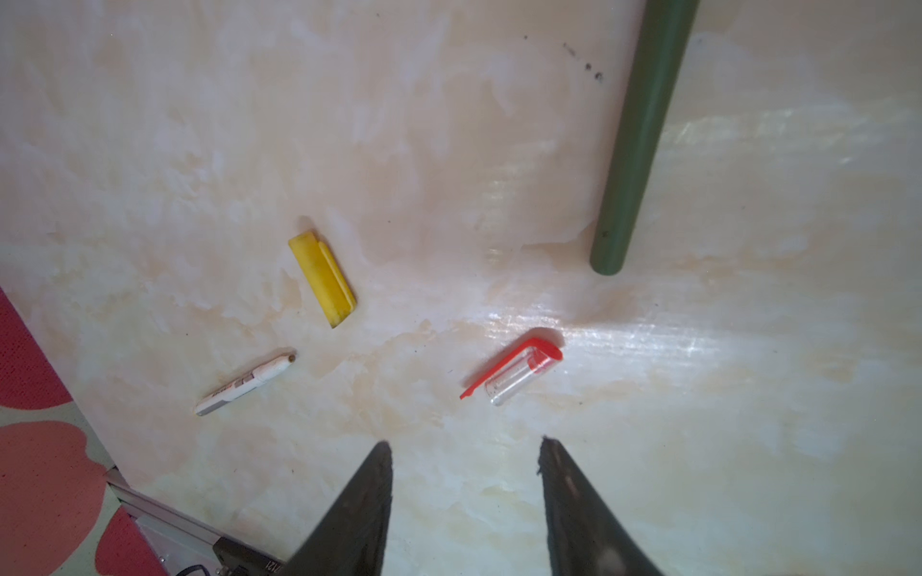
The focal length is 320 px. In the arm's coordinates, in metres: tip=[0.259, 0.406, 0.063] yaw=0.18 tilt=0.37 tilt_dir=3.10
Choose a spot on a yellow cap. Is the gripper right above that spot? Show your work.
Yellow cap: pixel (323, 272)
Where the gripper would land: (504, 363)
Gap right in the image ≈ -0.083 m
Gap up in the image ≈ 0.029 m
Image right, in the arm's axes = (cos(yaw), sin(yaw)) = (cos(0.18), sin(0.18)) = (0.984, 0.179)
Image up, in the arm's axes = (-sin(yaw), cos(yaw)) = (-0.179, 0.984)
Move = gap right × image right + gap up × image up = -0.083 × (0.984, 0.179) + 0.029 × (-0.179, 0.984) = (-0.087, 0.014) m
New position = tip + move = (0.259, 0.406) + (-0.087, 0.014) = (0.172, 0.420) m
Distance to move = √((-0.087)² + 0.014²) = 0.088 m
Lined up (within 0.02 m)? 0.088 ≥ 0.02, so no
